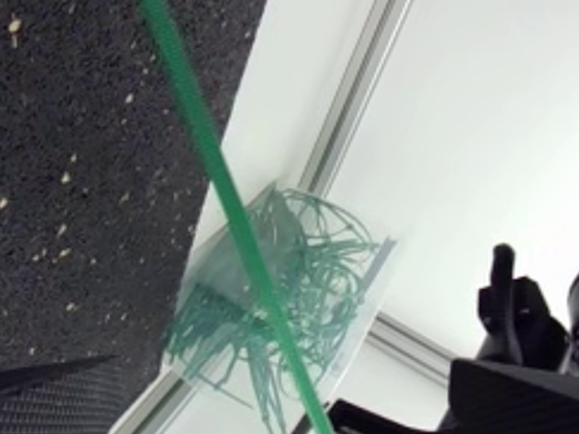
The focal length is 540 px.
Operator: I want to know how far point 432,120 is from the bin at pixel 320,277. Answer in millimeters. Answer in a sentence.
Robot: distance from point 432,120 to the bin at pixel 320,277 is roughly 320 millimetres
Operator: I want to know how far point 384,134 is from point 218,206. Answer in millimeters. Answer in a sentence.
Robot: Between point 384,134 and point 218,206, the distance is 344 millimetres.
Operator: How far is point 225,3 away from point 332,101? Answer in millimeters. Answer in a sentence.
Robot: The distance of point 225,3 from point 332,101 is about 438 millimetres.
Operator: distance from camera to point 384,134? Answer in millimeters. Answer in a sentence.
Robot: The distance from the camera to point 384,134 is 758 millimetres.
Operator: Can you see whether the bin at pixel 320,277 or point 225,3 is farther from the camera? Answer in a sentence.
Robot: Of the bin at pixel 320,277 and point 225,3, the one with the larger depth is the bin at pixel 320,277.
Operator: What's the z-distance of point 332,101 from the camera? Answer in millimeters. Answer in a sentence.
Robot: Looking through the camera, point 332,101 is about 709 millimetres away.
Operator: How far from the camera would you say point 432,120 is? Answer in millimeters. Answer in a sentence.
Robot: From where the picture was taken, point 432,120 is about 719 millimetres away.
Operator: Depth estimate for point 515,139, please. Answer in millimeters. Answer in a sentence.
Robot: The picture puts point 515,139 at a depth of 680 millimetres.
